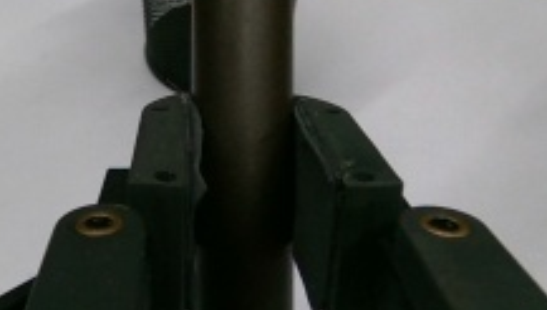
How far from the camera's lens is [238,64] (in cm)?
8.4

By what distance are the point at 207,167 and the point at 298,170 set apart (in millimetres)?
15

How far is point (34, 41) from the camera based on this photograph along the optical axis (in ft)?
1.018

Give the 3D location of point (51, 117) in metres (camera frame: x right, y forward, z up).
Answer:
(-0.117, 0.277, 0.020)

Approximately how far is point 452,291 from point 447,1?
13.48 inches

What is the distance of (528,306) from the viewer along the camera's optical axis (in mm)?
61

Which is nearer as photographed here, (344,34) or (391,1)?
(344,34)

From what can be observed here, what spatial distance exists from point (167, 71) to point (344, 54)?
106 millimetres

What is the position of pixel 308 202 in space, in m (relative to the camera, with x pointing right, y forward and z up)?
(0.005, 0.088, -0.008)

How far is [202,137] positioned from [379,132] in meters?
0.218

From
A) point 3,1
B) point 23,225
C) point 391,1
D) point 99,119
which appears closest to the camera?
point 23,225

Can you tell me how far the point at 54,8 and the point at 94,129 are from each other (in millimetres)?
108

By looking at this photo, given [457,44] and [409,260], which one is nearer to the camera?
[409,260]

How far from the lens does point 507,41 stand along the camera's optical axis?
1.155ft

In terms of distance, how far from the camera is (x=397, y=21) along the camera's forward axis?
1.164ft

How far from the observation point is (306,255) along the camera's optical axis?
9.1cm

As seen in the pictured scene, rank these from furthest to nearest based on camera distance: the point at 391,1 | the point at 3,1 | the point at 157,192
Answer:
the point at 391,1, the point at 3,1, the point at 157,192

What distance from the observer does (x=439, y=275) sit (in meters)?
0.067

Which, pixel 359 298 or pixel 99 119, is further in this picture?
pixel 99 119

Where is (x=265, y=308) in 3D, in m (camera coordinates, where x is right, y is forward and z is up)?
(-0.001, 0.090, -0.025)

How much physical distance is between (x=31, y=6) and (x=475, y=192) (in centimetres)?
27.9

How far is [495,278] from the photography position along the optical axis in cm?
6.6

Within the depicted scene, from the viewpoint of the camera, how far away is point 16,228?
9.26 inches
